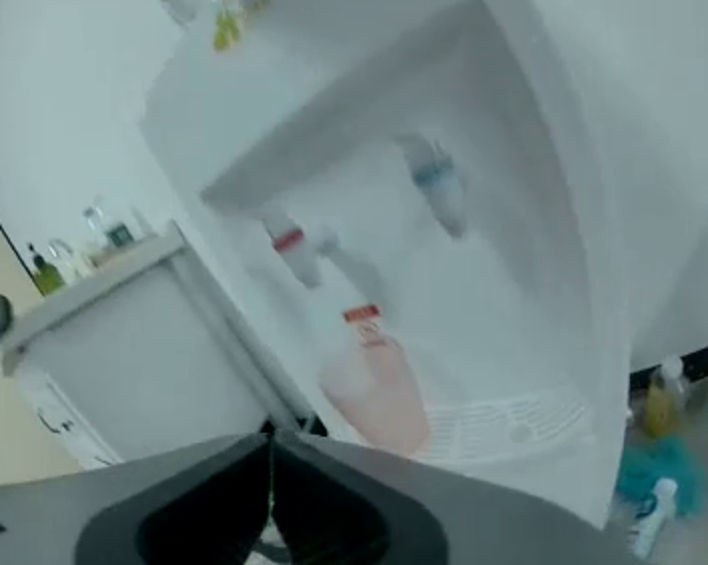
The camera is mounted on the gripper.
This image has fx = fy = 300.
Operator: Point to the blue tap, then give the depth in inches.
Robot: column 432, row 185, 8.1 in
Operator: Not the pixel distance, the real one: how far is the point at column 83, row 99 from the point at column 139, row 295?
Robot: approximately 24.9 in
